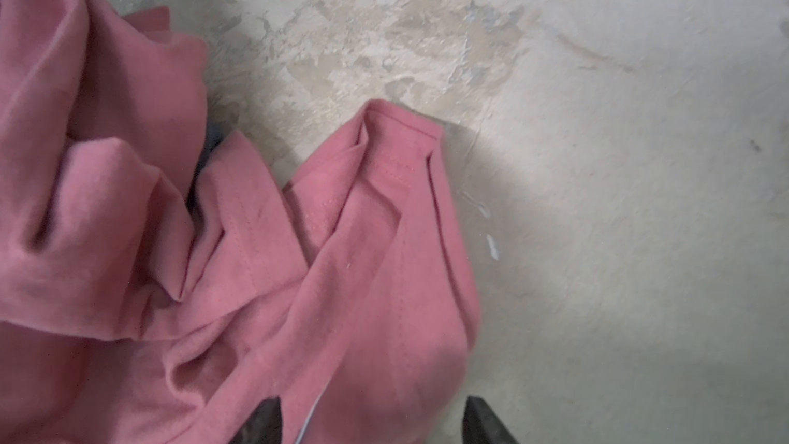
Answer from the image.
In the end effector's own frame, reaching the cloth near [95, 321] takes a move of 9.1 cm left, 0.8 cm up and 3.0 cm forward.
